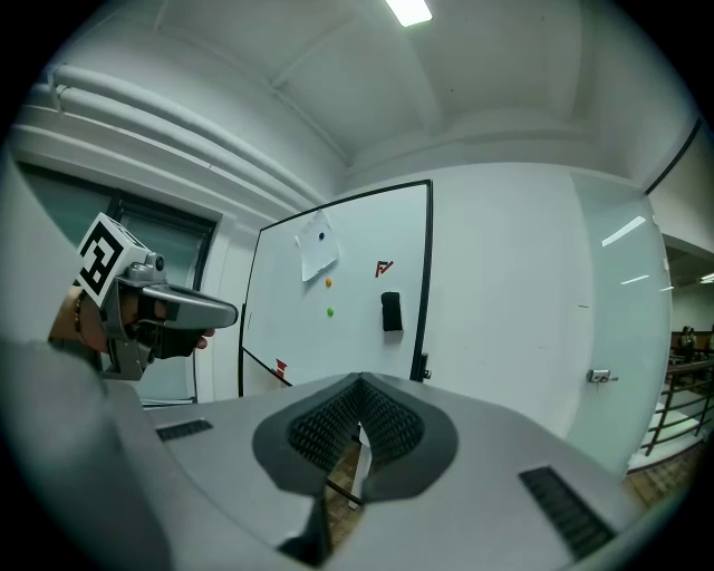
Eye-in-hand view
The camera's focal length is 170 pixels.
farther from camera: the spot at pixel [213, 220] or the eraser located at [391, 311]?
The spot at pixel [213, 220].
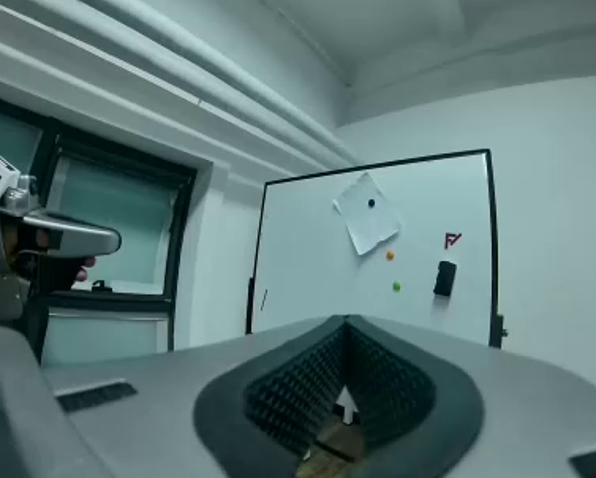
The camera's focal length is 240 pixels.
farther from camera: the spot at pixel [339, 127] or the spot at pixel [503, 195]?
The spot at pixel [339, 127].
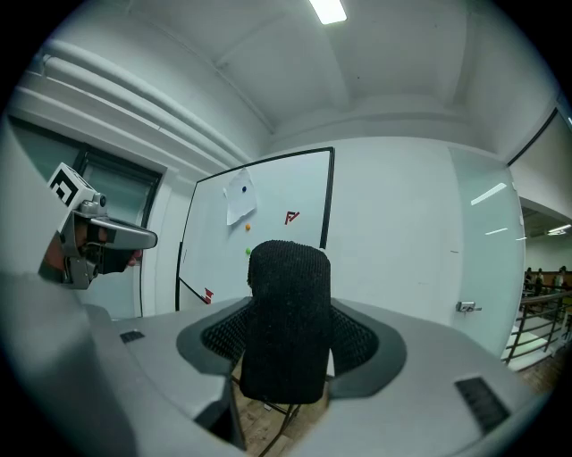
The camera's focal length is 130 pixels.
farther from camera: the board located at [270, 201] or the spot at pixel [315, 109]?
The spot at pixel [315, 109].
